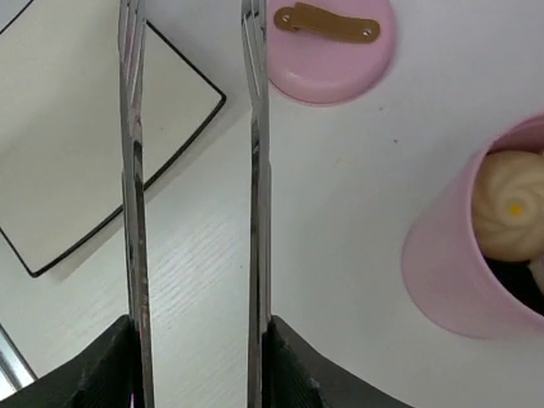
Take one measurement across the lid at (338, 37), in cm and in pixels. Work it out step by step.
True span ≈ 9.6 cm
Endpoints: (268, 37), (395, 37)
Span in the image = 395 − 268 = 127 px
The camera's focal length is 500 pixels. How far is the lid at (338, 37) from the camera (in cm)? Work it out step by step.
Depth = focal length × true span ÷ span in the image = 500 × 9.6 ÷ 127 = 37.8 cm
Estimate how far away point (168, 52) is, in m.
0.42
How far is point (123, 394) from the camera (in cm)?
11.9
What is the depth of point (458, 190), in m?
0.24
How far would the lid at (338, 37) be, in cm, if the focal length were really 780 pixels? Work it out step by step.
Depth = focal length × true span ÷ span in the image = 780 × 9.6 ÷ 127 = 59.0 cm
